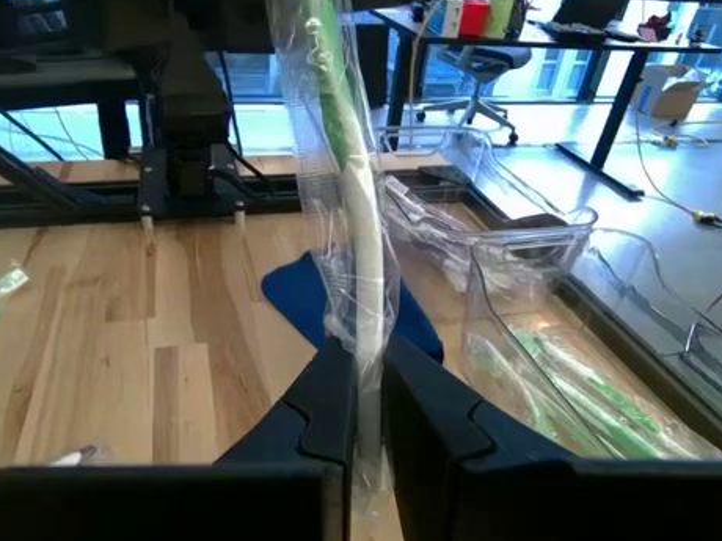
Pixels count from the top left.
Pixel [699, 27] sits 422 cm from the camera.
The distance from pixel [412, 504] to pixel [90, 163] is 73 cm.
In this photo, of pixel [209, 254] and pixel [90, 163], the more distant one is pixel [90, 163].
